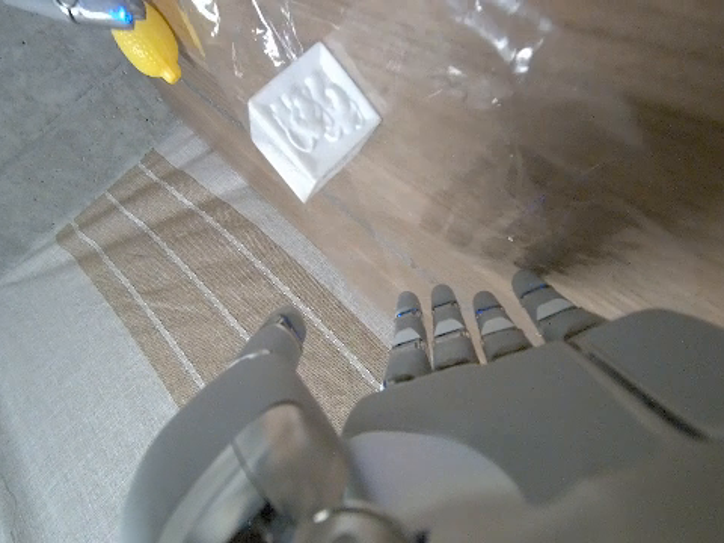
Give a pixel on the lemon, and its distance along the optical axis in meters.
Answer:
(148, 42), 0.365 meters

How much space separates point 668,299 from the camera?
13.6 centimetres

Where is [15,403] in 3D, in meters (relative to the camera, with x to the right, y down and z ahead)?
(-0.681, 0.239, 0.617)

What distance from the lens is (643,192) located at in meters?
0.113

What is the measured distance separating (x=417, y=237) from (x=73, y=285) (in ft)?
2.719

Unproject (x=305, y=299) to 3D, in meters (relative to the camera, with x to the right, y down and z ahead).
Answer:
(-0.103, 0.047, 0.596)

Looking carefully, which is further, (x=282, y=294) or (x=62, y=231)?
(x=62, y=231)

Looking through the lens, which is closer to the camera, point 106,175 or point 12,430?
point 12,430

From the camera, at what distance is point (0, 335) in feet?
2.313

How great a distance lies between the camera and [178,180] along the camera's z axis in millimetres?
806

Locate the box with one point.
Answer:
[314,122]

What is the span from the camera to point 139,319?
63.9 centimetres

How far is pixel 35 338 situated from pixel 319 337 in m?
0.633

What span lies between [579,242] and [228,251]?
0.640m

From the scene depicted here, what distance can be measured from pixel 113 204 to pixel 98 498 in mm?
614

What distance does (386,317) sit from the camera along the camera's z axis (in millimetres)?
563

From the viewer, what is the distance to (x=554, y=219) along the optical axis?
0.150m

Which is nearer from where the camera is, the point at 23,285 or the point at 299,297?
the point at 299,297

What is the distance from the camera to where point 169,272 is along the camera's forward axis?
26.62 inches
